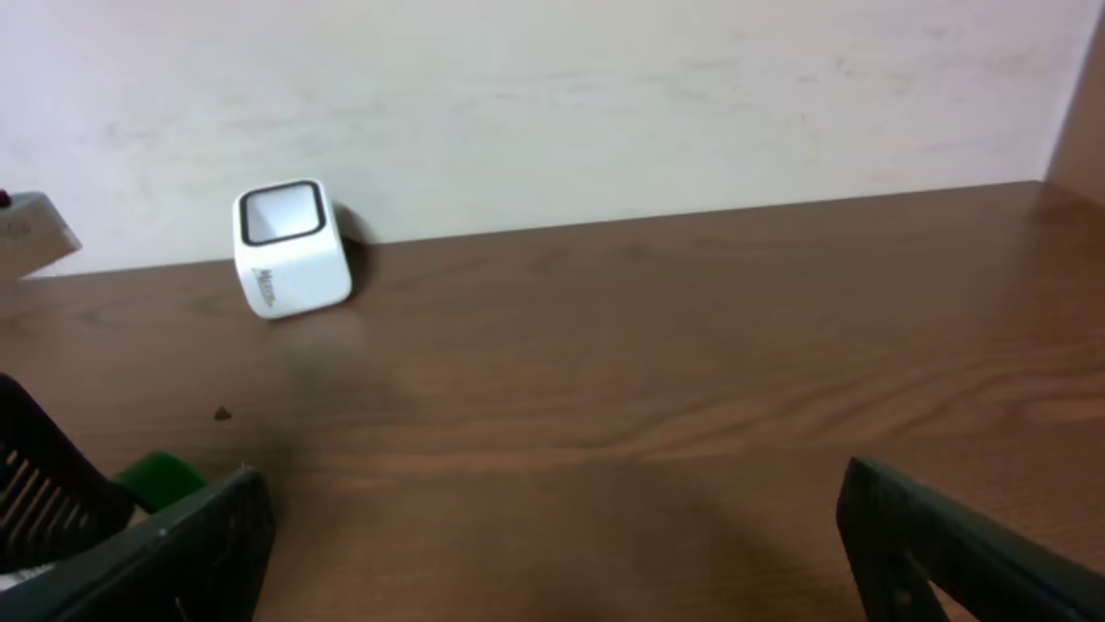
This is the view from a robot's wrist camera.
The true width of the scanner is 8.5 cm.
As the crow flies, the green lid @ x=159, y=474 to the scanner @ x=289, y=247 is 25.2 cm.
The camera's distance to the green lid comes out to 25.4 cm.
